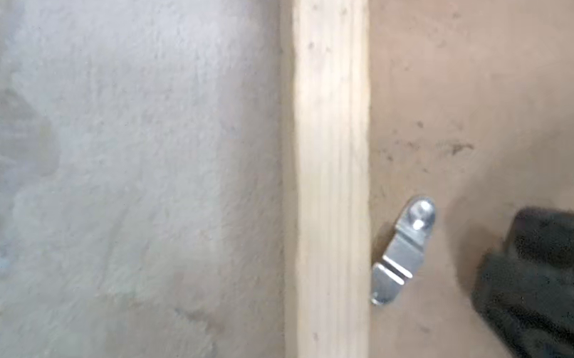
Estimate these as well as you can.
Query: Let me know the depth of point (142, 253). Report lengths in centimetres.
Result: 10
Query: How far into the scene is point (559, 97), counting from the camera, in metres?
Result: 0.11
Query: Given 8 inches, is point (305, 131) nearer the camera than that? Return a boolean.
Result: True
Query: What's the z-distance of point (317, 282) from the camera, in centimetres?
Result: 9
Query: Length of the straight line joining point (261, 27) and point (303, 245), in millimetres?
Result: 46
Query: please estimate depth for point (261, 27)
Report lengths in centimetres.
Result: 11
